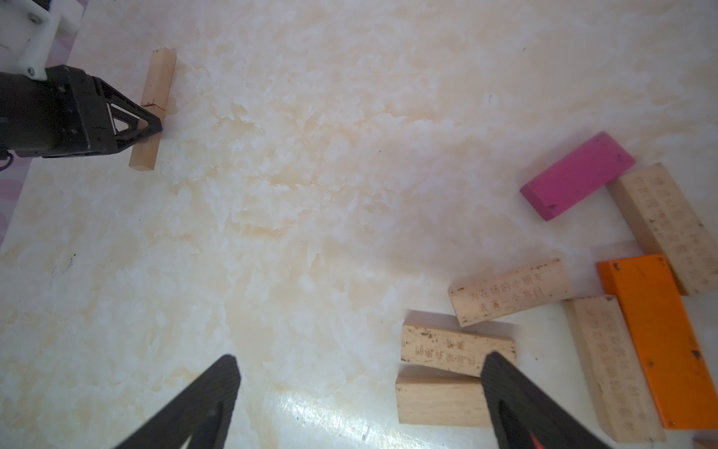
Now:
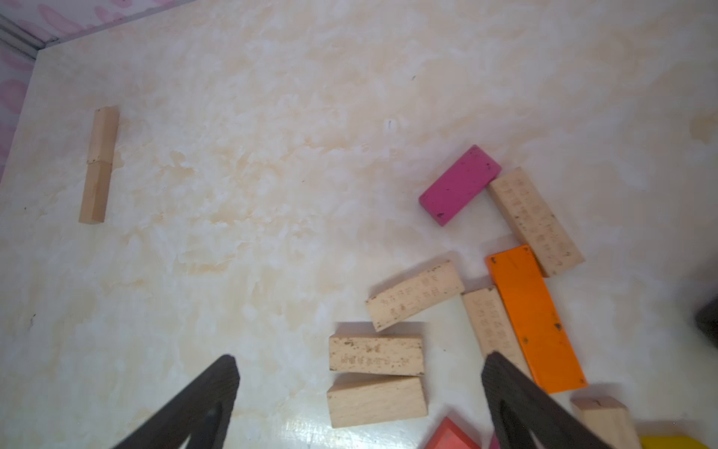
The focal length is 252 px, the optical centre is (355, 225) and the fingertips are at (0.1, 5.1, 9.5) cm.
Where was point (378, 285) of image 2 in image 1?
[461, 276]
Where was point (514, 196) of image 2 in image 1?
[650, 197]
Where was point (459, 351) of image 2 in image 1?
[554, 362]
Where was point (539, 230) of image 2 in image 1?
[680, 239]
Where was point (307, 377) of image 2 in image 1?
[368, 363]
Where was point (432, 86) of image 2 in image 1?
[547, 61]
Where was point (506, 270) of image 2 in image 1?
[632, 280]
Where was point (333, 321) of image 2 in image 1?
[403, 308]
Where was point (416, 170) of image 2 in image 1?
[518, 154]
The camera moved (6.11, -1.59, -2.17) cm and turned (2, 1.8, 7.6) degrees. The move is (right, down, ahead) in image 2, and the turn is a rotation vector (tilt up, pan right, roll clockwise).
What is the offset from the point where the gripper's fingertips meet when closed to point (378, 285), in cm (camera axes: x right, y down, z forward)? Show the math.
Match in image 1: (461, 276)
Lens distortion: small
Without the rotation = (461, 276) rotated by (-2, -1.8, -7.6) degrees = (459, 271)
Disparity in x = 459 − 378 = 81 px
Pixels from centre = 459 − 355 = 104 px
Depth = (focal length × move right − pixels from centre × move ahead) ÷ disparity = (252 × 6.11 − 104 × (-2.17)) ÷ 81 = (1539.72 − (-225.68)) ÷ 81 = 1765.4 ÷ 81 = 21.8 cm
Right of the camera ≈ 2.0 cm
Down from the camera ≈ 4.9 cm
From the fingertips = (right, down, depth) − fingertips = (2.0, 4.9, 21.8) − (0.1, 5.1, 9.5) = (1.9, -0.2, 12.3) cm
Between the fingers? no
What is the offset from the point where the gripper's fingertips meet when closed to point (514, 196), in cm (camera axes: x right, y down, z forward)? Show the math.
Match in image 1: (650, 197)
Lens distortion: small
Without the rotation = (650, 197) rotated by (-2, -1.8, -7.6) degrees = (625, 170)
Disparity in x = 625 − 514 = 111 px
Pixels from centre = 625 − 355 = 270 px
Depth = (focal length × move right − pixels from centre × move ahead) ÷ disparity = (252 × 6.11 − 270 × (-2.17)) ÷ 111 = (1539.72 − (-585.9)) ÷ 111 = 2125.62 ÷ 111 = 19.1 cm
Right of the camera ≈ 12.0 cm
Down from the camera ≈ -2.0 cm
From the fingertips = (right, down, depth) − fingertips = (12.0, -2.0, 19.1) − (0.1, 5.1, 9.5) = (11.9, -7.1, 9.6) cm
Between the fingers? no
